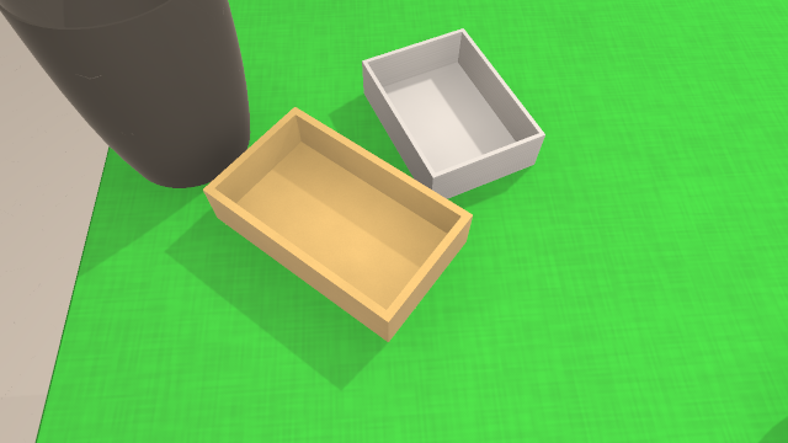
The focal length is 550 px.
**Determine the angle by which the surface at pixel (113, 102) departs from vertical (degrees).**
2

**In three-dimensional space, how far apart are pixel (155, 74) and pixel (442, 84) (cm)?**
18.3

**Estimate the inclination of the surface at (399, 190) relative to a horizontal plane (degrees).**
90

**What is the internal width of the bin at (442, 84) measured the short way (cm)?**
6.5

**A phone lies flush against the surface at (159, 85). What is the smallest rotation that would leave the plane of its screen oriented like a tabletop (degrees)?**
89

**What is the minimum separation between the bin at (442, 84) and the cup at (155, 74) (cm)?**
7.0

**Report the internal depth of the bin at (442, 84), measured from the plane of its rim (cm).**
2.5

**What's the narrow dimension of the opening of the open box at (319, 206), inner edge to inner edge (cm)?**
6.2

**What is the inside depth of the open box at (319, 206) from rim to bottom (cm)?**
2.4

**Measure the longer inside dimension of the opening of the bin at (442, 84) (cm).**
9.0

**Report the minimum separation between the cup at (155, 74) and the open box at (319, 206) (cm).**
1.2

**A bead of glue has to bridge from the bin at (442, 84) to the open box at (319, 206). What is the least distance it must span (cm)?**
0.7

